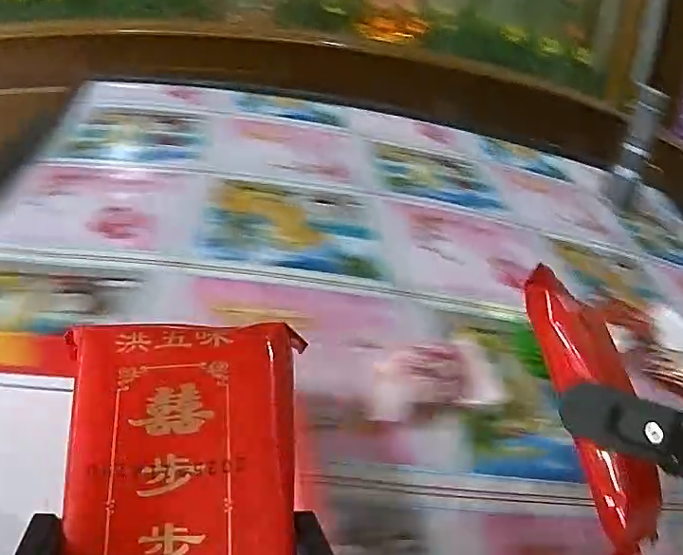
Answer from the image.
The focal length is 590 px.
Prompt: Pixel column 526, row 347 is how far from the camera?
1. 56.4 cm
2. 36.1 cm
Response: 2

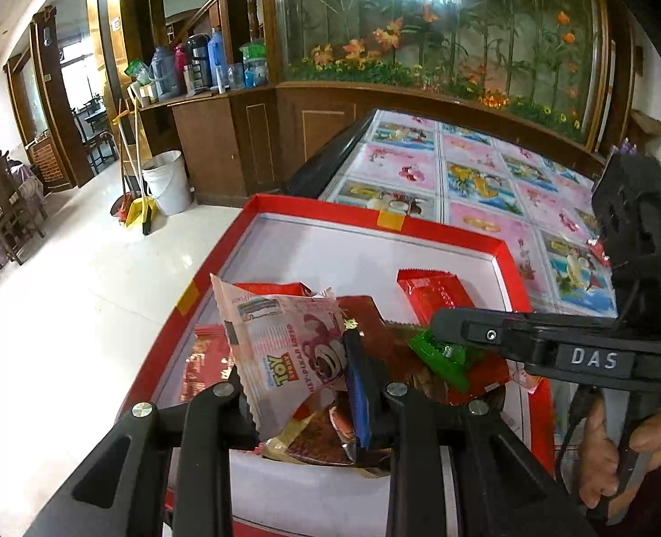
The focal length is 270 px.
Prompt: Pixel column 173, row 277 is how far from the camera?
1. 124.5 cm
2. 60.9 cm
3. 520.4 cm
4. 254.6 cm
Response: 1

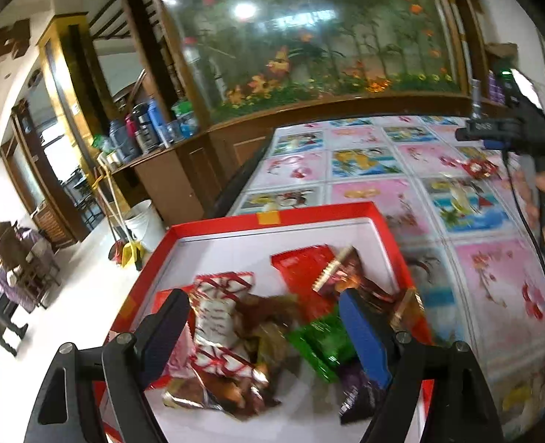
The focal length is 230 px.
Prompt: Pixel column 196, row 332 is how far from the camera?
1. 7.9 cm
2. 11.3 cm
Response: 2

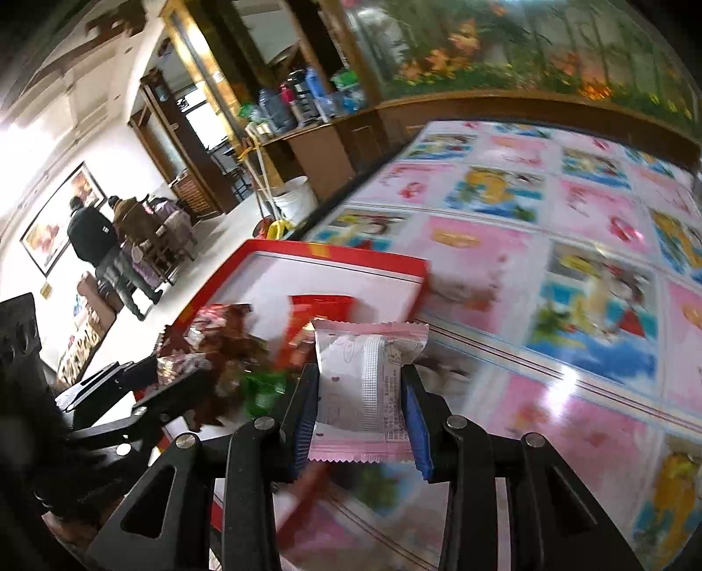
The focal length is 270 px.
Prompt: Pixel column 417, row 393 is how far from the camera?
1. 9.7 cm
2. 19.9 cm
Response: 1

